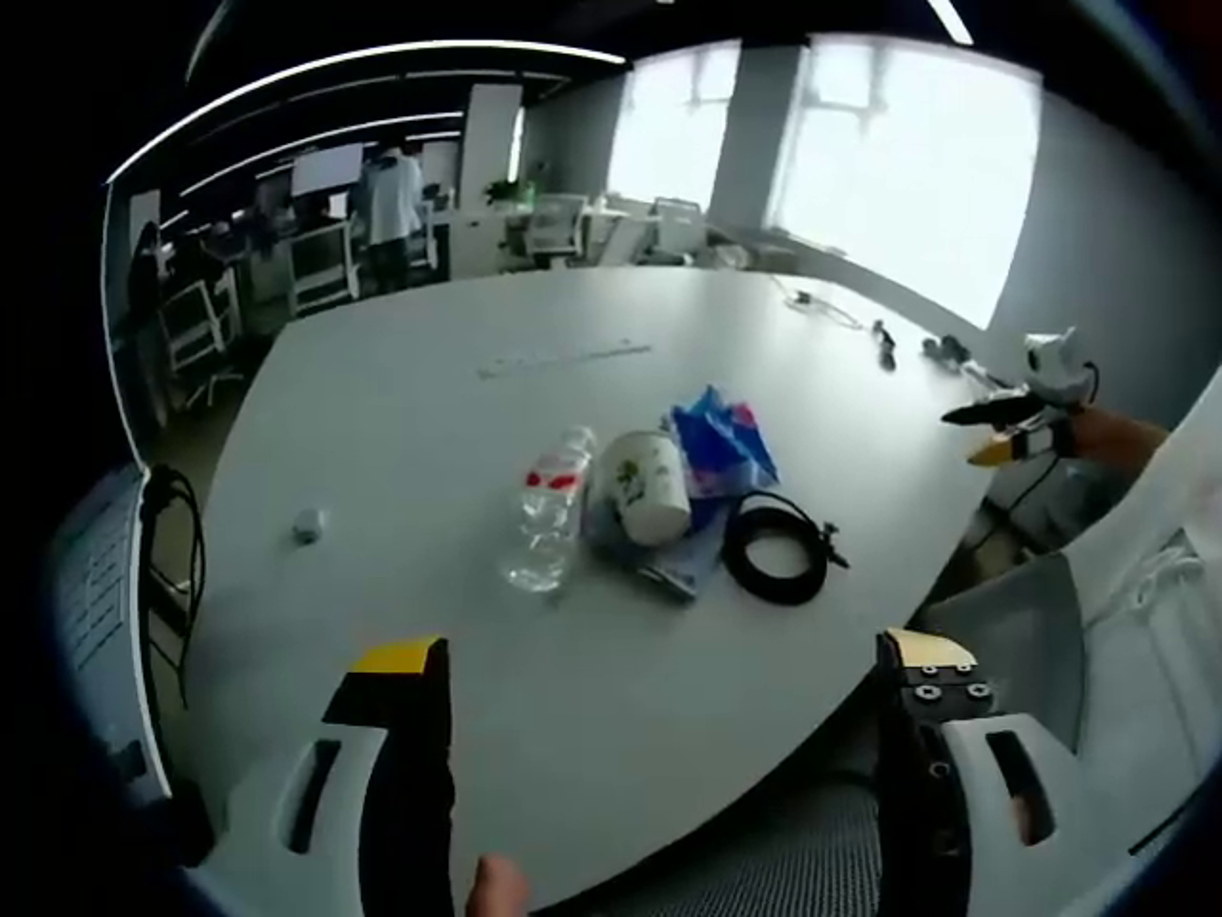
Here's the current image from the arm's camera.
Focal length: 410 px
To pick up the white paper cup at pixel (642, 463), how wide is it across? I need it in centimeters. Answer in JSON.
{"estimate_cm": 5.9}
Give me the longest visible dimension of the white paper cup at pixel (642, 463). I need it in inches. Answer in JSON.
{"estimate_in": 3.9}
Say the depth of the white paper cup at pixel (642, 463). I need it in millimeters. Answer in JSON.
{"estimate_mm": 332}
